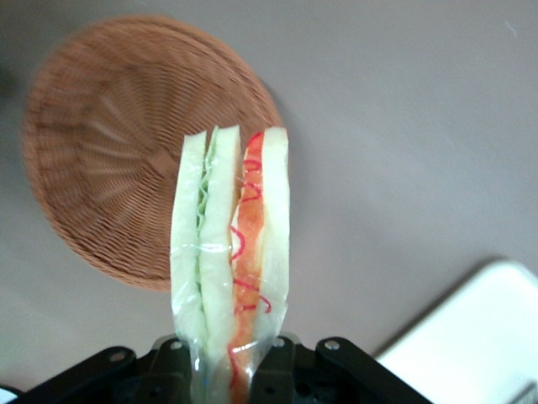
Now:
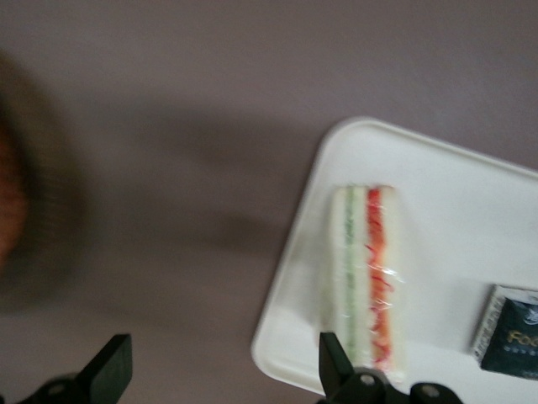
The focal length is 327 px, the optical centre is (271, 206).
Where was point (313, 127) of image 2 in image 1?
[486, 253]
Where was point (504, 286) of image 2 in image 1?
out of view
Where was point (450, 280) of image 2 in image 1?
[517, 372]
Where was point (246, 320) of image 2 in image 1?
[370, 351]
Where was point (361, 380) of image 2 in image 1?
on the gripper
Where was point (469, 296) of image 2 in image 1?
[523, 386]
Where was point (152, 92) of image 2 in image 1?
[395, 189]
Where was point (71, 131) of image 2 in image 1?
[320, 188]
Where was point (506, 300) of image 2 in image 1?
out of view
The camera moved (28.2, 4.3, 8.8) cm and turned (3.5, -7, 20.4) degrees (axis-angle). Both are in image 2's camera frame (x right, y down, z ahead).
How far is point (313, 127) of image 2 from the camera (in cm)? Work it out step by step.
Match in image 1: (486, 253)
Lens distortion: small
With the camera's turn undone = (486, 253) rotated by (-3.5, 7, -20.4) degrees = (556, 185)
Shift in x = 556 - 313 = 243 px
Pixels from centre = 556 - 271 = 285 px
Depth = (focal length * move right - pixels from centre * move ahead) / shift = (327 * 28.2 - 285 * 8.8) / 243 = (9221.4 - 2508) / 243 = 6713.4 / 243 = 27.6 cm
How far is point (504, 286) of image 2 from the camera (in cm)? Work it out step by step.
Match in image 1: out of view, so can't triangulate
Depth by eye: about 29.1 cm
